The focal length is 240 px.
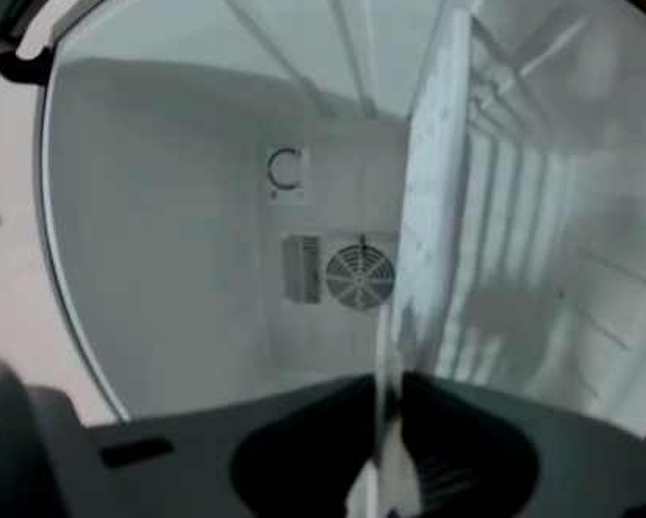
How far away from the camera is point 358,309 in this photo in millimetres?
284

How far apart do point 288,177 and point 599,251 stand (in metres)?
0.348

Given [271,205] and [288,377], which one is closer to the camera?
[271,205]

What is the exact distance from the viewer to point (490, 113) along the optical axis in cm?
13.6

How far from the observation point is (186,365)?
0.194 m

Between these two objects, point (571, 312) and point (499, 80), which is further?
point (571, 312)

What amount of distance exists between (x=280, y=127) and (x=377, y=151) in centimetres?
11.1

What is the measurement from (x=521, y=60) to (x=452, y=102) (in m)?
0.063

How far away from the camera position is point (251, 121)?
23.5cm

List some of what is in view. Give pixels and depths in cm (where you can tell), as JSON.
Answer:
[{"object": "fan vent", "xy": [354, 274], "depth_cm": 27.0}, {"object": "plate", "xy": [419, 219]}]

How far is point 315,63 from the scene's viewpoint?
11.9cm

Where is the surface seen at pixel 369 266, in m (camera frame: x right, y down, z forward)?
(0.053, 0.009, 0.263)

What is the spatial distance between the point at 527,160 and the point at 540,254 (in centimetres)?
12.1

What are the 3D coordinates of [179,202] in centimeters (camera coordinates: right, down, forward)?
(-11.6, -4.4, 18.1)

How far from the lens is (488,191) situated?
8.50 inches

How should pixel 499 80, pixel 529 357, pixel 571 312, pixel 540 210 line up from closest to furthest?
pixel 499 80 → pixel 571 312 → pixel 540 210 → pixel 529 357

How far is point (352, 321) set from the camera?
30.0cm

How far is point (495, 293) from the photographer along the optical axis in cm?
24.5
